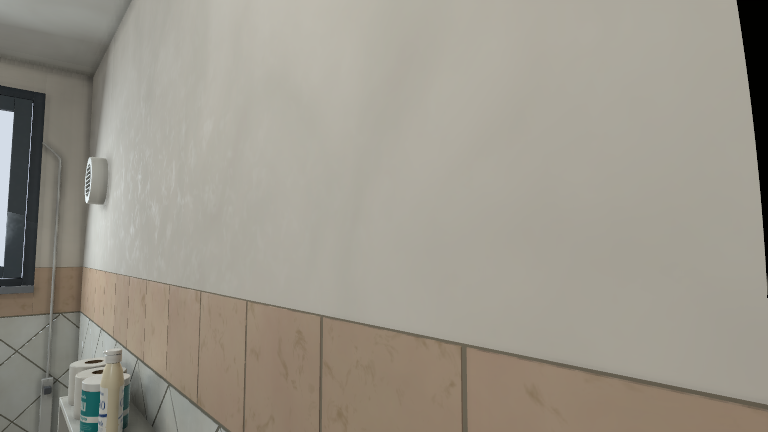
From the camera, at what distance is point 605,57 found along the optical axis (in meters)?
0.27

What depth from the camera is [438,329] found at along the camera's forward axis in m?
0.36

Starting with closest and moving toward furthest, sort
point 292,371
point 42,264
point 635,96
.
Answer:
point 635,96, point 292,371, point 42,264

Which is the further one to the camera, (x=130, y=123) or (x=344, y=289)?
(x=130, y=123)

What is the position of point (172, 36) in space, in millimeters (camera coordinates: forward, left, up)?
(1038, 493, 418)

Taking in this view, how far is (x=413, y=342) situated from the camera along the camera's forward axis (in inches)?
14.97

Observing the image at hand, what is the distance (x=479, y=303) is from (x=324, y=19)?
1.241 ft

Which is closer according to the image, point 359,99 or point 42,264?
point 359,99

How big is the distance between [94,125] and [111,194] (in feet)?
2.05

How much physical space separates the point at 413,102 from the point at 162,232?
828mm

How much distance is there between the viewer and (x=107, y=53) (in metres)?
1.79

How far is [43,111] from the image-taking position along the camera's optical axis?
1952 mm

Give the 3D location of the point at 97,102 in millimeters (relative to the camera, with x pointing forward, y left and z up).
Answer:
(1935, 1243, 493)

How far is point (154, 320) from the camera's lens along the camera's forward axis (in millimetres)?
1026

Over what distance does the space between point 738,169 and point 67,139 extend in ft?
7.94

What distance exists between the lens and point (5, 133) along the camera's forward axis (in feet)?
6.15

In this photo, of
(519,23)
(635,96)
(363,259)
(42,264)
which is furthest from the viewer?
(42,264)

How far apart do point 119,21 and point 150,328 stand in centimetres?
115.9

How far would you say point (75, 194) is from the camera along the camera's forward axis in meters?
2.01

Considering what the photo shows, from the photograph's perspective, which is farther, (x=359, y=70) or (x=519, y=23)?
(x=359, y=70)

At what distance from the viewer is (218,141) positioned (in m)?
0.77

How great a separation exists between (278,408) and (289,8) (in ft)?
1.69

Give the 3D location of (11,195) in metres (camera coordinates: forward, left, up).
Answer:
(1.857, 1.552, 0.085)
